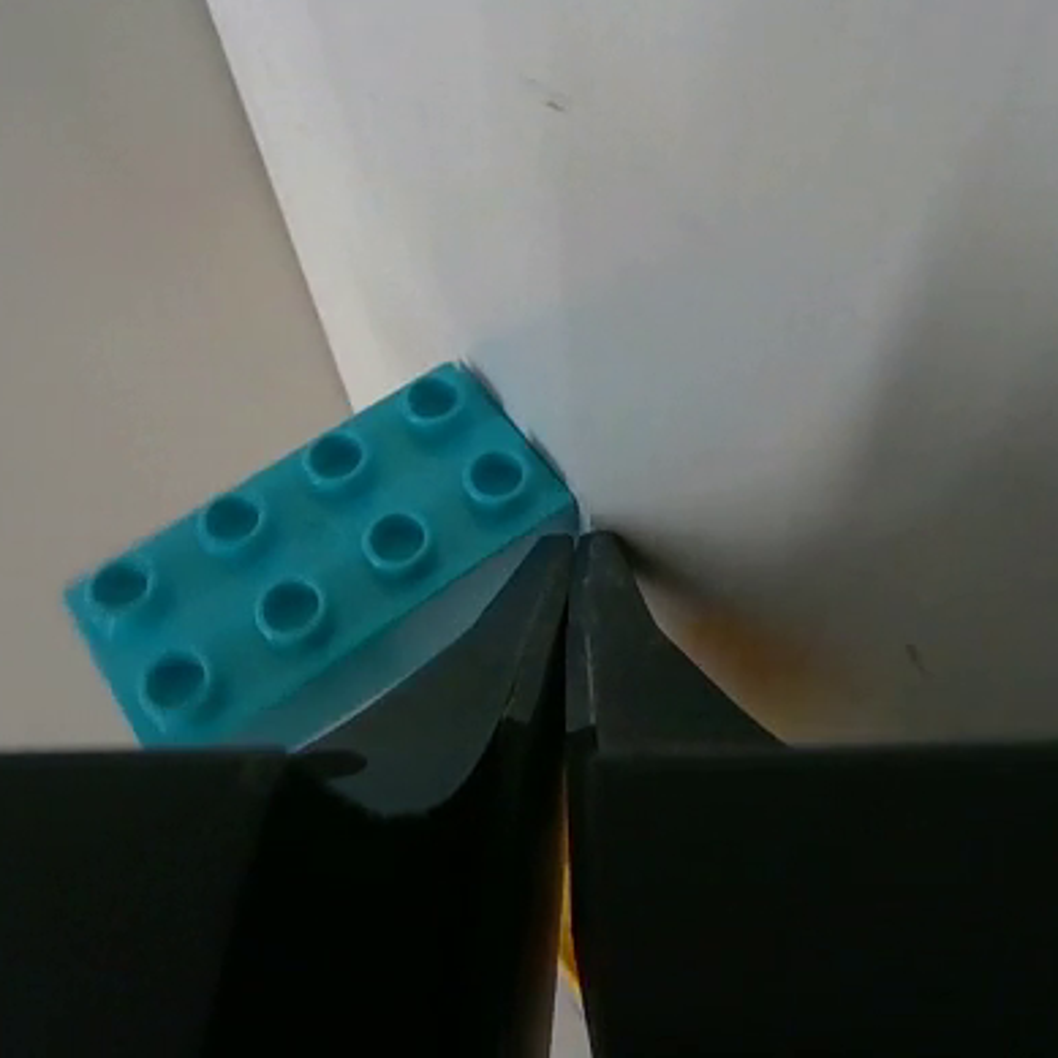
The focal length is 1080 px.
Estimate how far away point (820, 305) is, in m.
0.076
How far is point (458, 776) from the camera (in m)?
0.068
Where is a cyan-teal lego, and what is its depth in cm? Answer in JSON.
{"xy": [259, 616], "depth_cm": 13.6}
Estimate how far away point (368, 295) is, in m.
0.197
